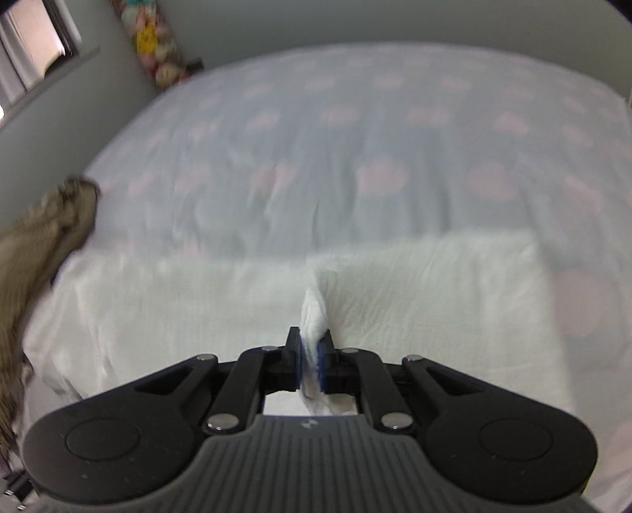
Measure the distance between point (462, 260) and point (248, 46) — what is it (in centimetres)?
174.9

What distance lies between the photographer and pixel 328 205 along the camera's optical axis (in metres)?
0.34

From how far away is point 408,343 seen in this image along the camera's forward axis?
0.23 m

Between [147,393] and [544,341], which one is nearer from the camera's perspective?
[147,393]

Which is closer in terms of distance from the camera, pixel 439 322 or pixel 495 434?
pixel 495 434

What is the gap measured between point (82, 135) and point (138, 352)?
5.197 ft

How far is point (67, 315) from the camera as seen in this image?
0.26 m

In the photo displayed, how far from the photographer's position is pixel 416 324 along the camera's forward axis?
24.1 centimetres

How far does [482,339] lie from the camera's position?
0.715 ft

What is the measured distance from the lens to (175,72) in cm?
141.5

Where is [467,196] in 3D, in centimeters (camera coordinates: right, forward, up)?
(18.0, 30.7, 8.2)

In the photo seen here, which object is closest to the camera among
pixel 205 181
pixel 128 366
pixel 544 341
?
pixel 544 341

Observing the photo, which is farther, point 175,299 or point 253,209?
point 253,209

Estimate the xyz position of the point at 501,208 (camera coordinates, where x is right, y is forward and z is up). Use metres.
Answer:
(0.216, 0.287, 0.066)

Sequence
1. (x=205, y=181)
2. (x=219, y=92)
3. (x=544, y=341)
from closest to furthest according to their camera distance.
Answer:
(x=544, y=341) → (x=205, y=181) → (x=219, y=92)

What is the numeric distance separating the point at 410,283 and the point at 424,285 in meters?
0.01

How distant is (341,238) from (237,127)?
360 mm

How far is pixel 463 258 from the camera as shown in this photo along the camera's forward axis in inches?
10.42

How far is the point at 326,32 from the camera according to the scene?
1201mm

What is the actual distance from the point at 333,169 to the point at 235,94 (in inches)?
18.08

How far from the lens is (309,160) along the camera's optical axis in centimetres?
40.0

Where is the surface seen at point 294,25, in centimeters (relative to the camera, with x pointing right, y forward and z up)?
(-10.1, 119.3, 128.7)

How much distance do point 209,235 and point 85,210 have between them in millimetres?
313
